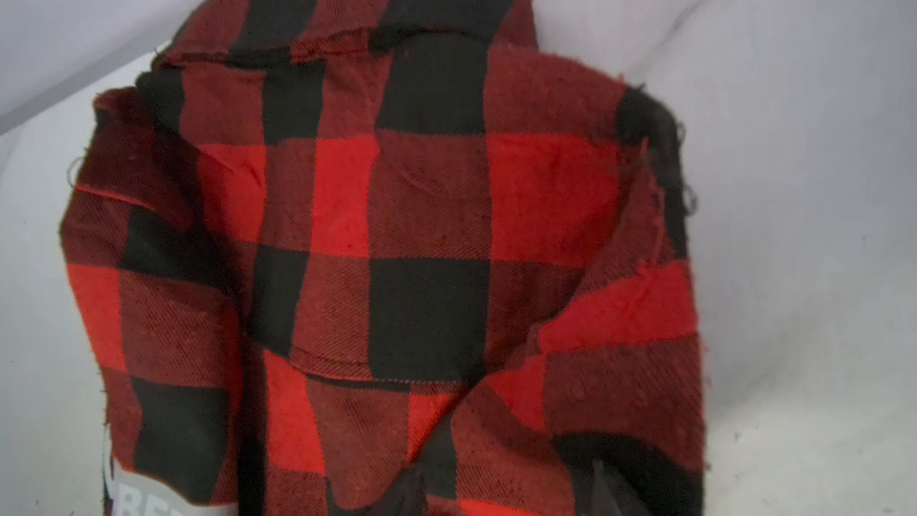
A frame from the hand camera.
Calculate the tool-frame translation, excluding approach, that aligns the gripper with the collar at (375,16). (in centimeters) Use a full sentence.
To center the collar at (375,16) on the tool axis, the gripper moves 3.7 cm left and 9.7 cm up.
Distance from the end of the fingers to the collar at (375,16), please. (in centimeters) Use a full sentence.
The straight-line distance between the gripper tips and the collar at (375,16) is 12.9 cm.
